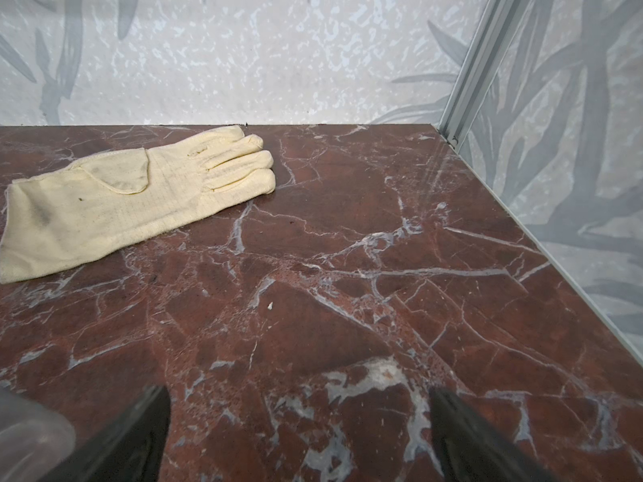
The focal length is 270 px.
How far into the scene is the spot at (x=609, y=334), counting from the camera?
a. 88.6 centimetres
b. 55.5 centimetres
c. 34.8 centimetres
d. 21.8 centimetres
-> d
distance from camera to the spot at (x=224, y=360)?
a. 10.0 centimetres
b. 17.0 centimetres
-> b
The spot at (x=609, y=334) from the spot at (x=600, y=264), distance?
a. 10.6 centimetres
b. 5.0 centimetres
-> a
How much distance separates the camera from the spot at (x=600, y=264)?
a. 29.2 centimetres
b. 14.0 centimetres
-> a
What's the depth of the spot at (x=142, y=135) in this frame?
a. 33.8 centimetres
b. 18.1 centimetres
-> a
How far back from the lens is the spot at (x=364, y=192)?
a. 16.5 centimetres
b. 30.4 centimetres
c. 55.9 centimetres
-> b
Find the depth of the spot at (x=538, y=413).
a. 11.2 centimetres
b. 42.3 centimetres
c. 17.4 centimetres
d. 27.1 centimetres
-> c
